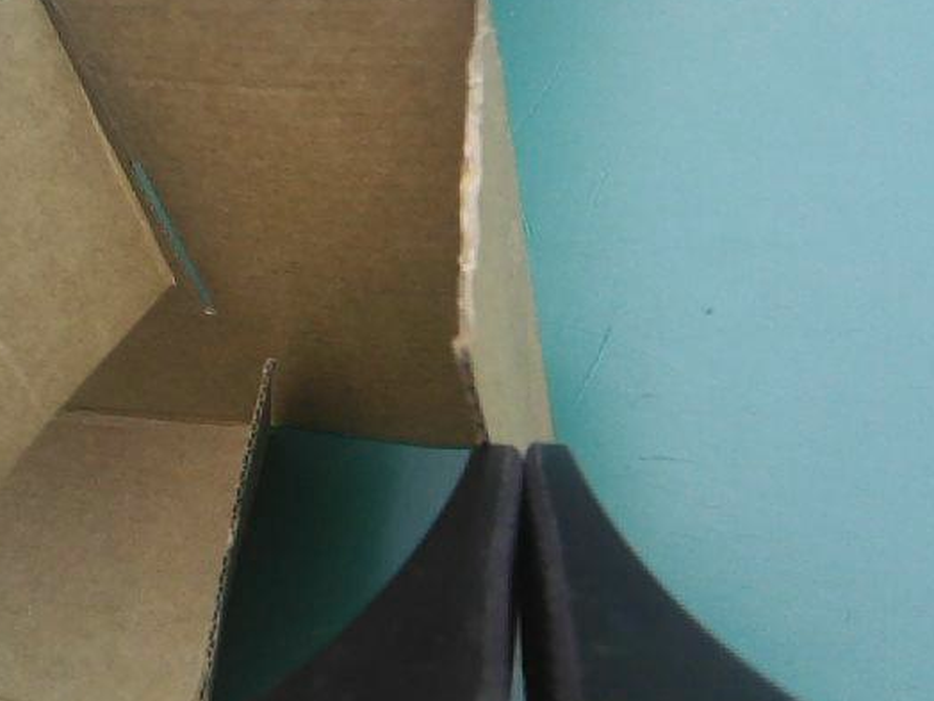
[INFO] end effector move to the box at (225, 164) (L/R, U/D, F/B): left 72 millimetres / up 22 millimetres / forward 109 millimetres
